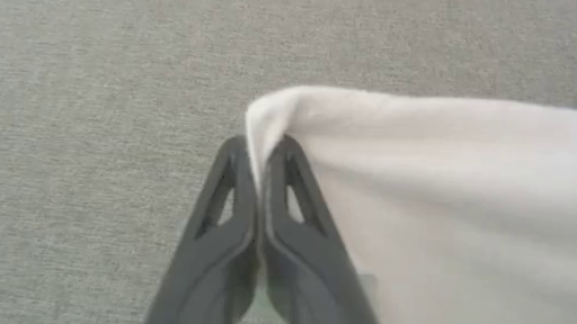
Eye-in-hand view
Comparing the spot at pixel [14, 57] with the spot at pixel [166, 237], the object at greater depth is the spot at pixel [14, 57].
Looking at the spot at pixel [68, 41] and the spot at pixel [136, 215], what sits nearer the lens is the spot at pixel [136, 215].
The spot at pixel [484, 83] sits 0.252m from the camera.
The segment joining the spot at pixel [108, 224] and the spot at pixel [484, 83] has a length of 0.169m.
